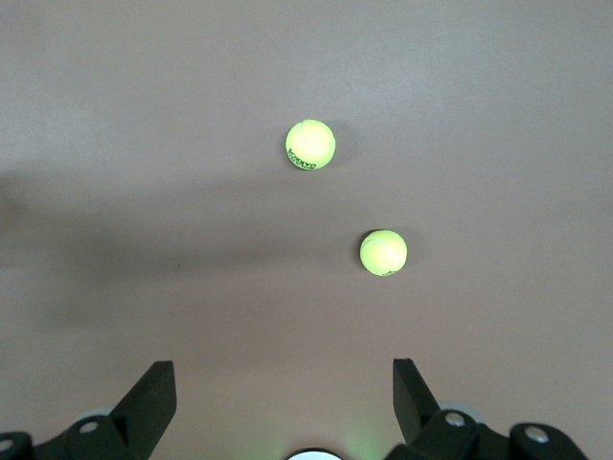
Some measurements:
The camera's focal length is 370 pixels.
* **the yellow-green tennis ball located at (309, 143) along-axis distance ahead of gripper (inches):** 13
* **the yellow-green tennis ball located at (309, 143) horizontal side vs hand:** right
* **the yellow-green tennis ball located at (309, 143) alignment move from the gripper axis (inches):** right by 1 and up by 5
